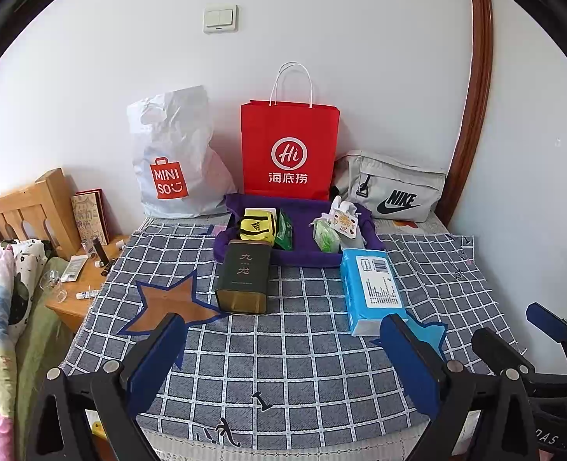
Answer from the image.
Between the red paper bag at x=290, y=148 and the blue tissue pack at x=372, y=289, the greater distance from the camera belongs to the red paper bag.
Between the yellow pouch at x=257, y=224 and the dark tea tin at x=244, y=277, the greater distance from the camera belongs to the yellow pouch.
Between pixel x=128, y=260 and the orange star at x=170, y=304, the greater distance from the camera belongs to pixel x=128, y=260.
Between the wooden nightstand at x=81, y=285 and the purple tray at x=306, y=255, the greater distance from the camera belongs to the wooden nightstand.
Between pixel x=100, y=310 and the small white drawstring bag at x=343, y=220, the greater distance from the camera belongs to the small white drawstring bag at x=343, y=220.
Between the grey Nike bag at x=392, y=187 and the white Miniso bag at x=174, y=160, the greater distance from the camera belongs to the grey Nike bag.
